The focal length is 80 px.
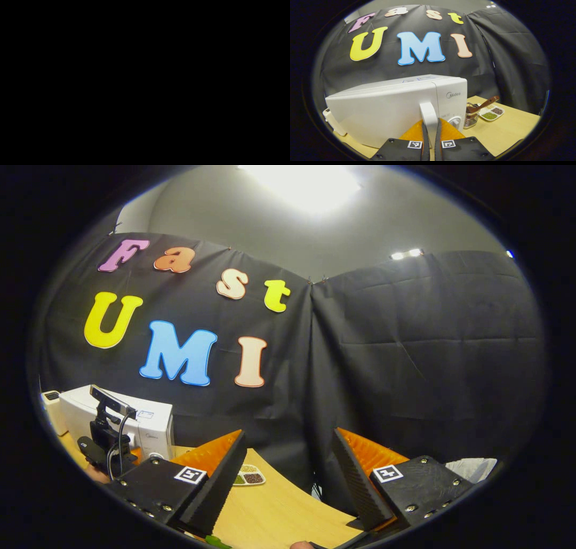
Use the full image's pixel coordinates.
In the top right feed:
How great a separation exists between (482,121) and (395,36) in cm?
84.4

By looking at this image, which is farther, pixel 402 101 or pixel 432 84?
pixel 432 84

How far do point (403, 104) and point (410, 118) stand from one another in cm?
3.9

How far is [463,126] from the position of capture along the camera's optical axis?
281 millimetres

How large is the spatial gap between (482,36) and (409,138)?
122.2 centimetres

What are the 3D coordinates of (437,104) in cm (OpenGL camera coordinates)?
(0.9, -5.1, -14.4)

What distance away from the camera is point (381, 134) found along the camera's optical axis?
0.111m

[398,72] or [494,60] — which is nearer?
[398,72]

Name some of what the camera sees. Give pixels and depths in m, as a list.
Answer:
- small plate (489, 116): 0.303 m
- white box-shaped microwave oven (391, 111): 0.117 m
- white door handle (428, 114): 0.116 m

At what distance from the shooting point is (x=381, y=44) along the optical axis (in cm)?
43.4

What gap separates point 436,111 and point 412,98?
5.5 cm

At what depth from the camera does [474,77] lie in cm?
66.1

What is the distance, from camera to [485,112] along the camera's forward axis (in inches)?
13.89

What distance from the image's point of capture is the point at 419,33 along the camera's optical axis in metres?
0.537

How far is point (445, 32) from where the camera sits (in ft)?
2.035

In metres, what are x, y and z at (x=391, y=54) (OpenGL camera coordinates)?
(-0.285, 0.206, -0.464)

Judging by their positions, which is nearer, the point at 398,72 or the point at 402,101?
the point at 402,101

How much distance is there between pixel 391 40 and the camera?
462mm
